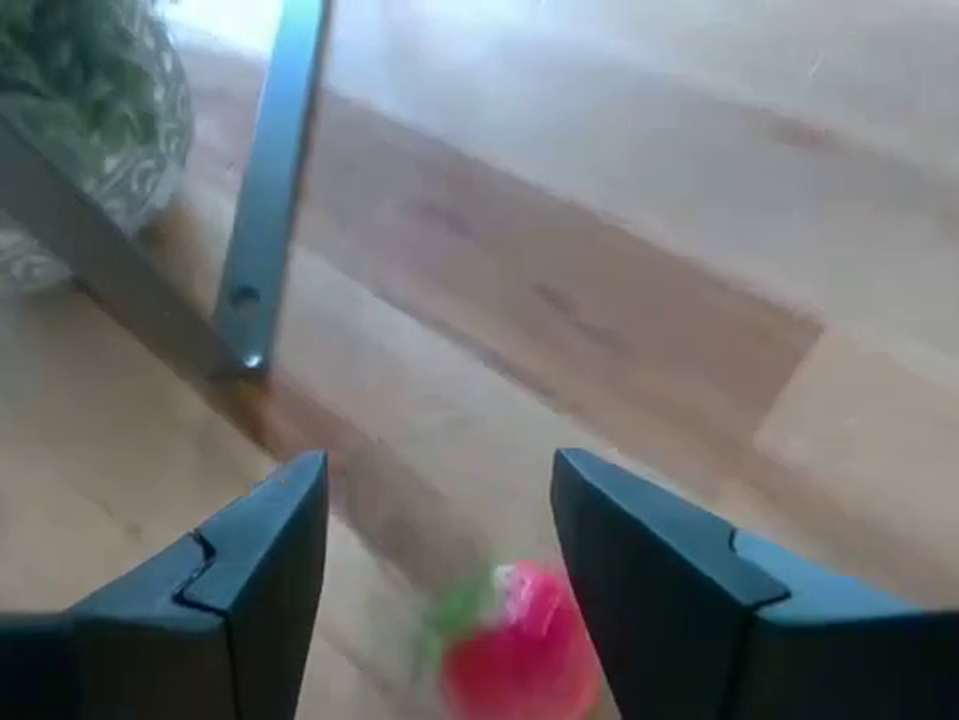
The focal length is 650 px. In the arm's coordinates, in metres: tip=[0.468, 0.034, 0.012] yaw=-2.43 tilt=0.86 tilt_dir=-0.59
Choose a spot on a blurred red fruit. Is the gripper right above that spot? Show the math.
Blurred red fruit: at (524, 645)
Where the gripper would land: (472, 496)
Gap right in the image: about 0.009 m
Gap up in the image: about -0.026 m
Image right, in the arm's axes = (cos(yaw), sin(yaw)) = (cos(-2.43), sin(-2.43)) = (-0.757, -0.653)
Image up, in the arm's axes = (-sin(yaw), cos(yaw)) = (0.653, -0.757)
Move = gap right * image right + gap up * image up = 0.009 * (-0.757, -0.653) + (-0.026) * (0.653, -0.757) = (-0.024, 0.014) m
New position = tip + move = (0.468, 0.034) + (-0.024, 0.014) = (0.444, 0.048) m
Length of the move = sqrt((-0.024)^2 + 0.014^2) = 0.028 m
Lined up (within 0.02 m)? 0.028 >= 0.02, so no
